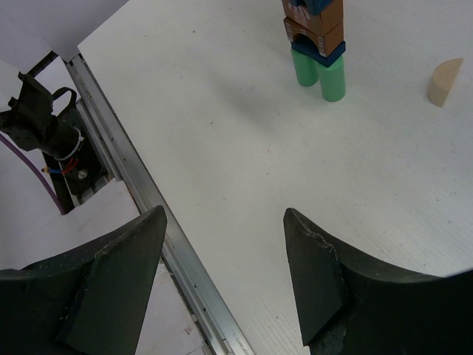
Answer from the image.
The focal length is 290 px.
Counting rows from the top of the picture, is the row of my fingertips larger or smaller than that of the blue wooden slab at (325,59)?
Larger.
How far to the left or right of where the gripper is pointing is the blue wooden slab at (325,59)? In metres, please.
Right 0.103 m.
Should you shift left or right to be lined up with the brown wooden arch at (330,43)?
Right.
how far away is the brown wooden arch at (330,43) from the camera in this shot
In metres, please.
0.302 m.
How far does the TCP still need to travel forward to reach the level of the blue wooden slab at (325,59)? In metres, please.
0.226 m.
